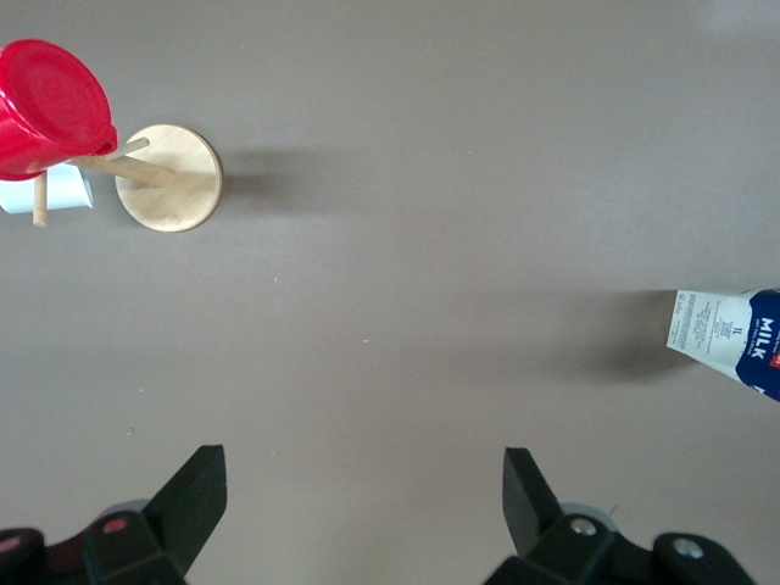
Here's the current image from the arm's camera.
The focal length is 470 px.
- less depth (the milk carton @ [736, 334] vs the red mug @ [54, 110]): the red mug
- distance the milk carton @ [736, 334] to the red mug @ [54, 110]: 23.5 inches
